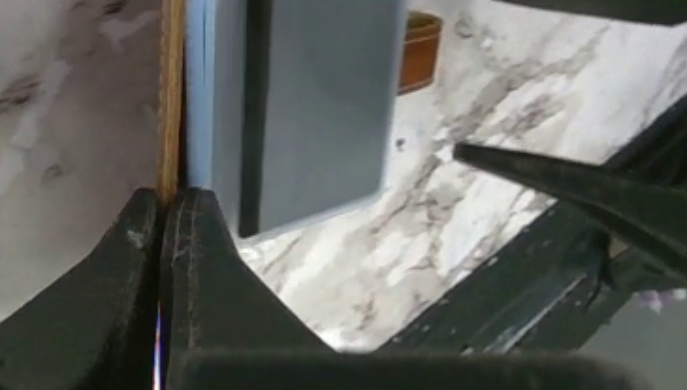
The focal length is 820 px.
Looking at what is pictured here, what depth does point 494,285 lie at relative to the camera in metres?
0.400

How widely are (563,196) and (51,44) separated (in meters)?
0.125

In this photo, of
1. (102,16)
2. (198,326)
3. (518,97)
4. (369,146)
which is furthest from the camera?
(518,97)

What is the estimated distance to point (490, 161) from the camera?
21.6 centimetres

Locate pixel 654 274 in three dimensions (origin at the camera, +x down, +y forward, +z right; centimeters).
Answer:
(4.4, 52.5, 18.0)

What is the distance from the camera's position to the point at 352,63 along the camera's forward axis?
0.232m

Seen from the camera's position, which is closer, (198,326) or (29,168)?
(198,326)

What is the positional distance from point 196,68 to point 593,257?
373 mm

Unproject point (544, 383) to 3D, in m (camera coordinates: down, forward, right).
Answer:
(0.008, 0.036, 0.008)

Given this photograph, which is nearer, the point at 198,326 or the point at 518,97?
the point at 198,326

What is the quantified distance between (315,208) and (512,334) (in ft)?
0.710

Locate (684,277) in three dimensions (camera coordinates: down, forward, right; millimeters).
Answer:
(21, 242, 90)

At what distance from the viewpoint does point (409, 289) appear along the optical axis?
0.342 m

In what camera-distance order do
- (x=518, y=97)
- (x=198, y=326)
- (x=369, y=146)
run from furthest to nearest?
1. (x=518, y=97)
2. (x=369, y=146)
3. (x=198, y=326)

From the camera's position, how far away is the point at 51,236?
196 millimetres

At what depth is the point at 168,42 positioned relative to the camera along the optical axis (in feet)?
0.453

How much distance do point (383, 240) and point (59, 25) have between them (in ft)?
0.551

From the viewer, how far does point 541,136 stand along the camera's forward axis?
0.377 meters

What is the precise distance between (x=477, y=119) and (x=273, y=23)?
14.5 centimetres

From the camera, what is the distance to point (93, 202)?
20.2cm

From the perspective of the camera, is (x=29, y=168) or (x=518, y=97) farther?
(x=518, y=97)

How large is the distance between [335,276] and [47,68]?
0.490ft

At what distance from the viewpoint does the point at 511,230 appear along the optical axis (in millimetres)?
393
